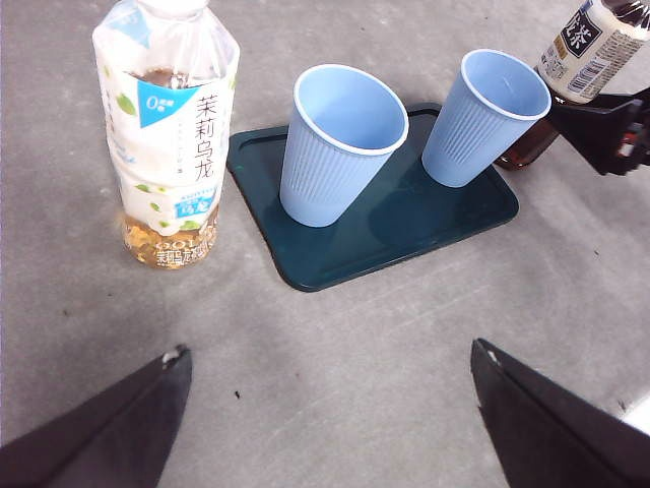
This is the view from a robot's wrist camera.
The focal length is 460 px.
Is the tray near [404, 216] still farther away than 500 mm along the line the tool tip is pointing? No.
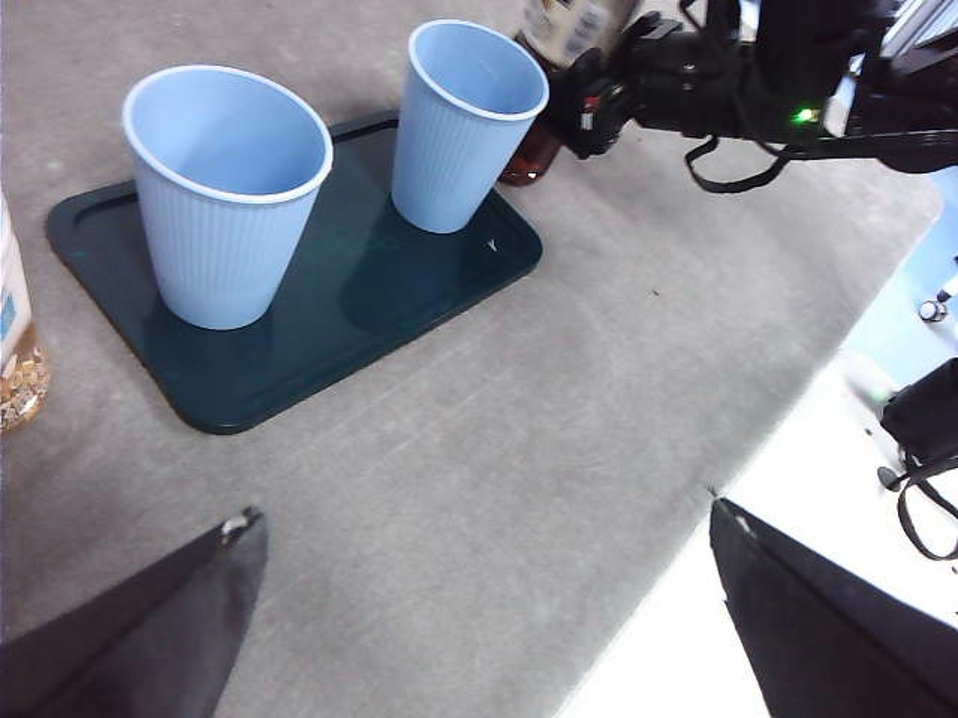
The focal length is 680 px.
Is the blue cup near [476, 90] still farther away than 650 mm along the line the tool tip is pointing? No.
